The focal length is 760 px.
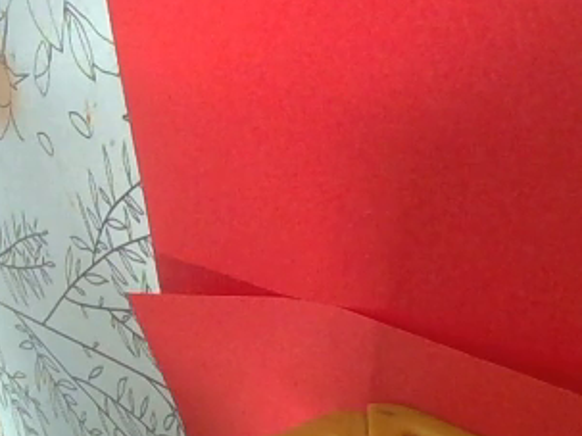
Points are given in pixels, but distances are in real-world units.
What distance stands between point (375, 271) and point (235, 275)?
2.8cm

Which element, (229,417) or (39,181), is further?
(39,181)

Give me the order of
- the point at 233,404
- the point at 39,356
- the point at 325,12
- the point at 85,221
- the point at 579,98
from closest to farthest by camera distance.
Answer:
the point at 579,98 < the point at 325,12 < the point at 233,404 < the point at 85,221 < the point at 39,356

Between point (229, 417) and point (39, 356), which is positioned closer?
point (229, 417)

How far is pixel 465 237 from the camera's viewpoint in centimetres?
7.7

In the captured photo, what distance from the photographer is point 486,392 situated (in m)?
0.079

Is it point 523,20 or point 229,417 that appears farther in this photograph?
point 229,417

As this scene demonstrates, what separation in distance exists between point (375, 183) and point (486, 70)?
20mm

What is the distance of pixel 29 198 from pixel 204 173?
64 mm

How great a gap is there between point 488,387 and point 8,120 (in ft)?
0.381

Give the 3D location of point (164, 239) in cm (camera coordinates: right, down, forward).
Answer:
(-2.0, 0.3, 12.2)

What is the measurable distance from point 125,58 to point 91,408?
3.14 inches

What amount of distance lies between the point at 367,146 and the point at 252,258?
2.9cm

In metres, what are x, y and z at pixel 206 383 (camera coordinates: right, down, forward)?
(-0.013, 0.026, 0.121)

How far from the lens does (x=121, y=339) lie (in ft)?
0.472

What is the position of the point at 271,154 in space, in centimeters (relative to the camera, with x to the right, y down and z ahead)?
(-0.2, -0.8, 9.7)

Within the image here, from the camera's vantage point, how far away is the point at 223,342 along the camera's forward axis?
0.375 ft

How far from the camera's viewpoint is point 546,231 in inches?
2.73

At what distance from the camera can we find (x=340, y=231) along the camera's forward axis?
0.091 metres

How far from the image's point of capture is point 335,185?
3.53 inches

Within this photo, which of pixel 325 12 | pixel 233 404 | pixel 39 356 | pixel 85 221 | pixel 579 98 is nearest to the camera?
pixel 579 98

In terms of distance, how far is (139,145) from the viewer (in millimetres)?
121

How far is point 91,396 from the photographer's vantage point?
161 mm
